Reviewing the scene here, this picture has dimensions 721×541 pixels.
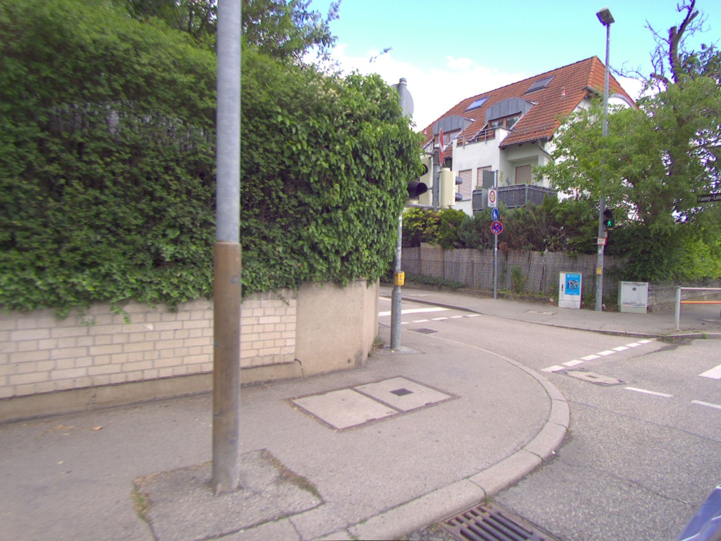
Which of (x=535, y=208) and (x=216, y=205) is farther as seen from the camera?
(x=535, y=208)

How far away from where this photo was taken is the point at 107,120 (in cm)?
396

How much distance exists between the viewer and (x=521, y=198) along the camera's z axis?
55.3ft

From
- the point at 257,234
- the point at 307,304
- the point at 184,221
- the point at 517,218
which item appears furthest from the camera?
the point at 517,218

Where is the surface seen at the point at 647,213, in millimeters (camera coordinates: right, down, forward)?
(8564, -1633, 13098)

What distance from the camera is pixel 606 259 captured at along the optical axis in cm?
1281

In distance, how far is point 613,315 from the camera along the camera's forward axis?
38.6 ft

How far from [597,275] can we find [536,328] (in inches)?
207

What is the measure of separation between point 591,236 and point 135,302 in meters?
13.0

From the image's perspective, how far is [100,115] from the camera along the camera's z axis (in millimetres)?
3628

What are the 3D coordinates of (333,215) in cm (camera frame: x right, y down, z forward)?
(-30, -58, 495)

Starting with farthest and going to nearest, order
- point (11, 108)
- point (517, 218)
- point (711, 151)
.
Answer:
1. point (517, 218)
2. point (711, 151)
3. point (11, 108)

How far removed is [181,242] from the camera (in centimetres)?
405

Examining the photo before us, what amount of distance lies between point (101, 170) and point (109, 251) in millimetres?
780

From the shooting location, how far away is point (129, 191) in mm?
3835

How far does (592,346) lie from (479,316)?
363cm

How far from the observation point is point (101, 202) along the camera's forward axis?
362cm

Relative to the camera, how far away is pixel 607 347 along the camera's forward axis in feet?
26.1

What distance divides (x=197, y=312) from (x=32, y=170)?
1.70 metres

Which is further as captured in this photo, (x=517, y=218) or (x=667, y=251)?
(x=517, y=218)

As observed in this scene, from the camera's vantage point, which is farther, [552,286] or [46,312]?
[552,286]

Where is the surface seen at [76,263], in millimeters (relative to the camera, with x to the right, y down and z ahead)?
(-2319, -61, 3711)

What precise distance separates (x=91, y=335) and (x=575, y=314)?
11276 mm
